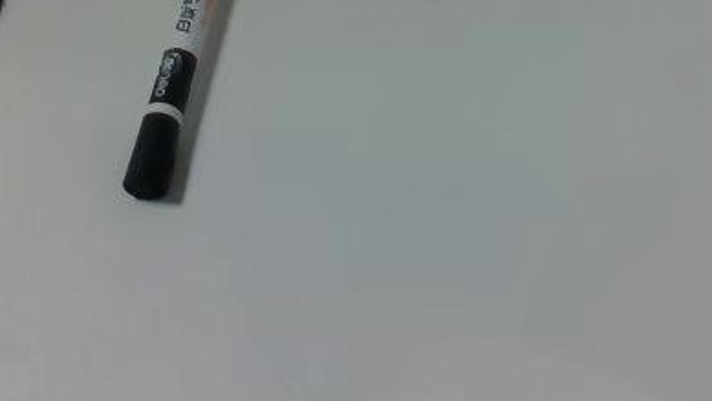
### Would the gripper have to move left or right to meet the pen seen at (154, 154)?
left

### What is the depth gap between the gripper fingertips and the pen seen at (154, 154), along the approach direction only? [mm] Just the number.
275

